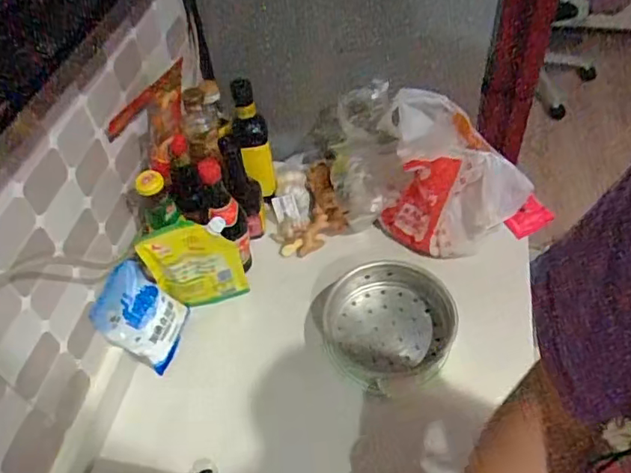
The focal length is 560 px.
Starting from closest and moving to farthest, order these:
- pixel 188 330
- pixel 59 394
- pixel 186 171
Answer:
pixel 59 394 < pixel 186 171 < pixel 188 330

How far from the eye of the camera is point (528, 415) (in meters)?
0.476

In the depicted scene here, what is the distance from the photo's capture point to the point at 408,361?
0.792 meters

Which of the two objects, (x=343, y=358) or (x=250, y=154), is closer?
(x=343, y=358)

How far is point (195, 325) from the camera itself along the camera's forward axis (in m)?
0.870

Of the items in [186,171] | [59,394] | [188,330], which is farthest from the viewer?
[188,330]

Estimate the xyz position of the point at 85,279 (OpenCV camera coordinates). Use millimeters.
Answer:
(-288, 54, 697)

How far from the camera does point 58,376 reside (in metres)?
0.669

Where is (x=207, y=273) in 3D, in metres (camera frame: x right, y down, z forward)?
(-0.159, 0.055, 0.820)

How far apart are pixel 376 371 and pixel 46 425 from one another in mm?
415

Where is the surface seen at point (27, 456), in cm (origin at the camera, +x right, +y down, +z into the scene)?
(-32.2, 24.5, 62.0)

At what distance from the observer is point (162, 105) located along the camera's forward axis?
75.2cm

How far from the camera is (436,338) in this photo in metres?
0.813

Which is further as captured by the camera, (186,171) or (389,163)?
(389,163)

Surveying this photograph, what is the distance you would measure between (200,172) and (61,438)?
0.380 meters

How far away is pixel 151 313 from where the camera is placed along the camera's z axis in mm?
805

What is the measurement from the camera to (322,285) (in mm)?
933

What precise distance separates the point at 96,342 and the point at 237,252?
0.758 feet

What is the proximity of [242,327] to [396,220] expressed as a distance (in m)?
0.300

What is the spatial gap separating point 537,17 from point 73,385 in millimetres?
870

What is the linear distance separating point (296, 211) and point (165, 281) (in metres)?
0.262

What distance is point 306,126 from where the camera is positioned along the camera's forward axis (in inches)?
39.96

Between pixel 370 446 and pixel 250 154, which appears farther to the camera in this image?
pixel 250 154
